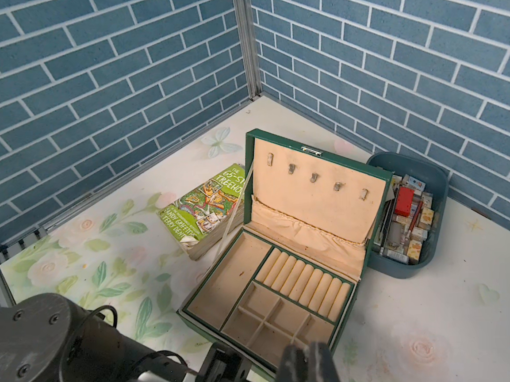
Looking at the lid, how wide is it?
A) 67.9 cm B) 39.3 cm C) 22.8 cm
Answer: C
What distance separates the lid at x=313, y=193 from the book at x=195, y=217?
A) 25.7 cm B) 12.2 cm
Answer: A
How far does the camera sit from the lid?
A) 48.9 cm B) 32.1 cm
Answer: A
